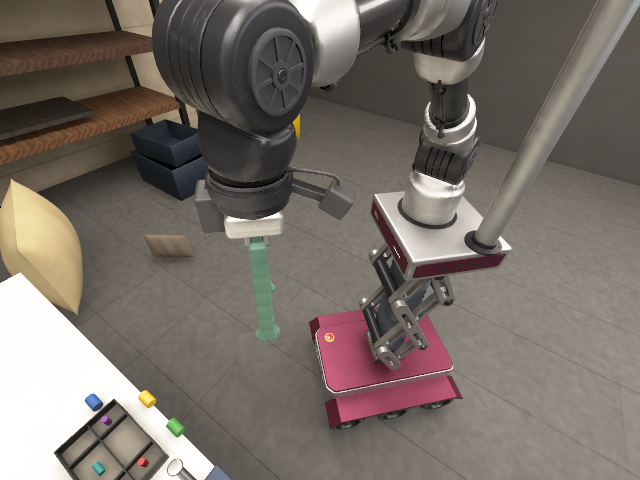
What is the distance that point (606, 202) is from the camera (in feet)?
9.706

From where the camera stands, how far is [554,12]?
113.48 inches

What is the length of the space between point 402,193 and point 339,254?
1355 millimetres

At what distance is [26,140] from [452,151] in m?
2.661

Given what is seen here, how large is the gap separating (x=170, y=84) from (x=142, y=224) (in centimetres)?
258.2

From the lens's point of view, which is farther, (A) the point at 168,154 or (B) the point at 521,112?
(B) the point at 521,112

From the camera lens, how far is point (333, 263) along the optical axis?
2178 mm

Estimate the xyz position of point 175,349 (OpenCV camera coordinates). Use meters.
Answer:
(-0.804, 0.609, 1.646)

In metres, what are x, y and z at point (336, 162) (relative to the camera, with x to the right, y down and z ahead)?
(0.184, -0.864, 3.299)

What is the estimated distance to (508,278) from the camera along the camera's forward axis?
7.056ft

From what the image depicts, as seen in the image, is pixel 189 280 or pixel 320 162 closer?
pixel 189 280

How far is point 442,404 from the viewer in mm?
1450

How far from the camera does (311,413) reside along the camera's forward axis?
1443 mm

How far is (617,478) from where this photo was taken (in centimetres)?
131.1

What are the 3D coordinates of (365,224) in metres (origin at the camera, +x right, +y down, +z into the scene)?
(0.388, -0.132, 2.526)

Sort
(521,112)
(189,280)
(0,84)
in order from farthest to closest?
1. (521,112)
2. (0,84)
3. (189,280)

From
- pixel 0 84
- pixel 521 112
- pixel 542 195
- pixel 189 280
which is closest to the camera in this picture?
pixel 189 280

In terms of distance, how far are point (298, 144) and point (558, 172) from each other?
3011mm

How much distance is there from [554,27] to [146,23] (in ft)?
13.062

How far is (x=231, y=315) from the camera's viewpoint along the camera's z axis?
5.970 ft

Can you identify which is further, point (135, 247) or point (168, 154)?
point (168, 154)

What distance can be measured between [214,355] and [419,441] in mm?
1117

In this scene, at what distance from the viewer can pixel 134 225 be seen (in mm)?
2379
